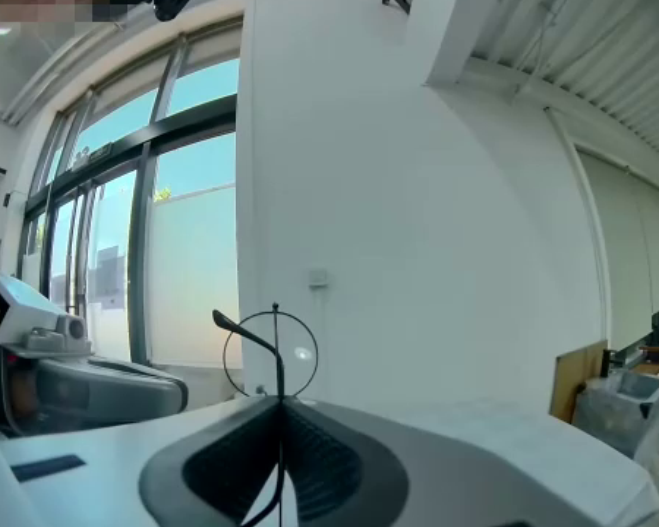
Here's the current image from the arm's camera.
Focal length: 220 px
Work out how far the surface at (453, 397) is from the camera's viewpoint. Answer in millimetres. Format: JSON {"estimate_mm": 891}
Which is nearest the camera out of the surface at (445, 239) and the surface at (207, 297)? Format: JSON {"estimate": "surface at (445, 239)"}
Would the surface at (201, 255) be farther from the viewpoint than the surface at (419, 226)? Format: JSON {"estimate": true}
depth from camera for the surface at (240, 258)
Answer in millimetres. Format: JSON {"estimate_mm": 975}
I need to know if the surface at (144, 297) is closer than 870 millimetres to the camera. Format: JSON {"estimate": false}
